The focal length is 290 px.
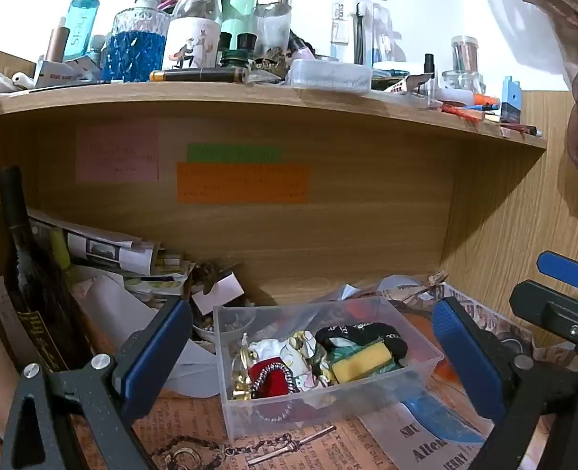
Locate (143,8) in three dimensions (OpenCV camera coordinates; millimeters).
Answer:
(-143, -207, 185)

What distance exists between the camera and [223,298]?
40.9cm

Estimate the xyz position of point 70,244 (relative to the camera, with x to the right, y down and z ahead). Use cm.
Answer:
(-26.1, 1.5, 27.5)

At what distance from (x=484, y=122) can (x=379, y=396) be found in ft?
1.10

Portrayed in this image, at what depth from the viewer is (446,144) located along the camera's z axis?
497mm

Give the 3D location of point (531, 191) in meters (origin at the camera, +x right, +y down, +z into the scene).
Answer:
(0.387, -0.064, 0.344)

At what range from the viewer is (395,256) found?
0.55 meters

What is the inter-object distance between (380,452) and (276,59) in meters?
0.42

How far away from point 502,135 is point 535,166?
14.3 cm

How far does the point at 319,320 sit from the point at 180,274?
216 millimetres

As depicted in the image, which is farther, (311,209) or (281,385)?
(311,209)

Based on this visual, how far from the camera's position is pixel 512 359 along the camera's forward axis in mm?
60

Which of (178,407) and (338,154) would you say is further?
(338,154)

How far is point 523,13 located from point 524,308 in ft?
1.94

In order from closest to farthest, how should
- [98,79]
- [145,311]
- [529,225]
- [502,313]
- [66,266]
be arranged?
[98,79], [66,266], [145,311], [529,225], [502,313]

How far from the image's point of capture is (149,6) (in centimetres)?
19.2

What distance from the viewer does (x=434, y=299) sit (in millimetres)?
567

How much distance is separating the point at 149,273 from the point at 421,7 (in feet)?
2.20

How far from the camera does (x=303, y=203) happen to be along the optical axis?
47.4 cm

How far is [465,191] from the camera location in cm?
49.8

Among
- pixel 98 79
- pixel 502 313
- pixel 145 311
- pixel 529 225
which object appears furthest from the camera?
pixel 502 313

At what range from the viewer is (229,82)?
0.641 feet

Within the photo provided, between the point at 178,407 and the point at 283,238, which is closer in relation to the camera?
the point at 178,407
